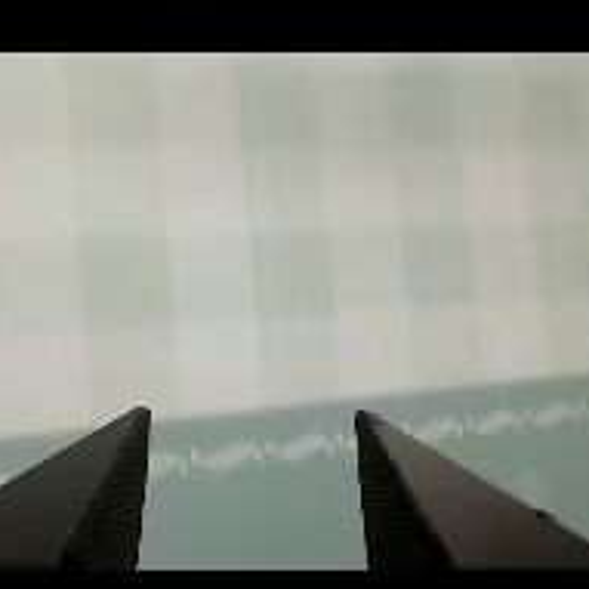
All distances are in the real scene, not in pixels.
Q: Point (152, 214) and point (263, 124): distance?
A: Close to 0.070 meters.
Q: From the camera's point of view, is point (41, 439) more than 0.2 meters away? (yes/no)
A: Yes.
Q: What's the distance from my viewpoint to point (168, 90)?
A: Roughly 0.338 meters.
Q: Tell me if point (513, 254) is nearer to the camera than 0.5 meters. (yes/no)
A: Yes.
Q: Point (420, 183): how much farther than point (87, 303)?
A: 0.064 meters, approximately.
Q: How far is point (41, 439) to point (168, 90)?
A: I get 0.163 meters.
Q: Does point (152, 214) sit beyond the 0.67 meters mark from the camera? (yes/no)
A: No.
